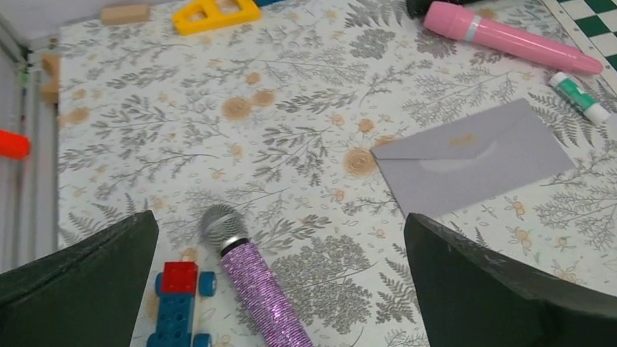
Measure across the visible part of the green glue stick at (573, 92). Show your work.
True size ≈ 8.2 cm
Edge pixels: (554, 75), (604, 120)
Apparent size = sqrt((604 - 554)^2 + (120 - 75)^2) = 67 px
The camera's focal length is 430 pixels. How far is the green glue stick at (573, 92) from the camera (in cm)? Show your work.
Distance = focal length * true size / apparent size = 430 * 8.2 / 67 = 52.6 cm
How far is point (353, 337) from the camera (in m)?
0.439
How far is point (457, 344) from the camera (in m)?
0.104
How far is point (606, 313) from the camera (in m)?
0.063
